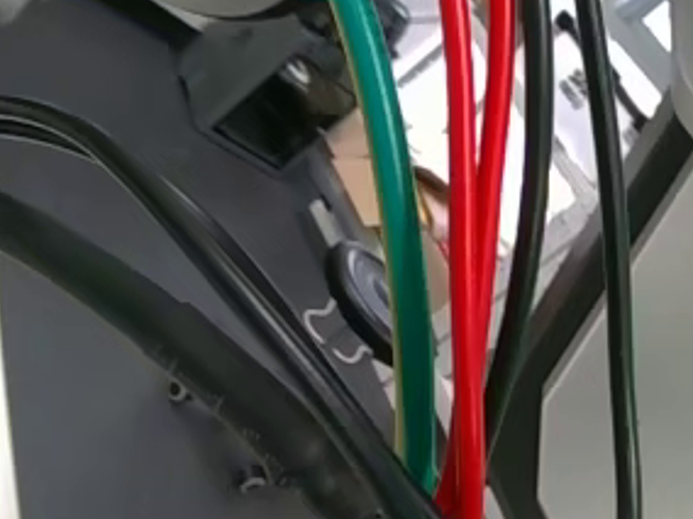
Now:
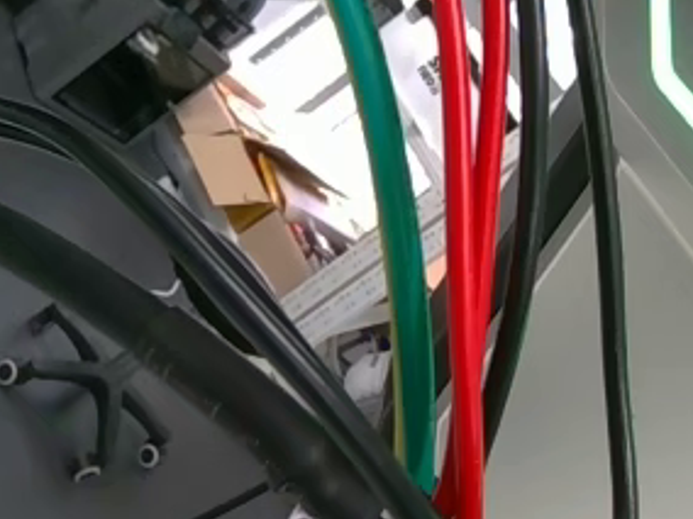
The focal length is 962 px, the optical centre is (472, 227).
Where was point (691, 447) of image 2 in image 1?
out of view
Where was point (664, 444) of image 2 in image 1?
out of view
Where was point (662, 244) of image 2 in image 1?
out of view
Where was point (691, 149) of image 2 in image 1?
out of view
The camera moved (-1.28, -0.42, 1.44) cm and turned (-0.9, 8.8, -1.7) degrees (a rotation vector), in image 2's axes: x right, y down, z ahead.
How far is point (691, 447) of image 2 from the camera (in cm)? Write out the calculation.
Match in image 1: out of view, so can't triangulate
Estimated depth ≈ 17.7 cm
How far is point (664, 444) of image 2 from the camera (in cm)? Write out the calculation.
Match in image 1: out of view, so can't triangulate
Estimated depth ≈ 18.1 cm
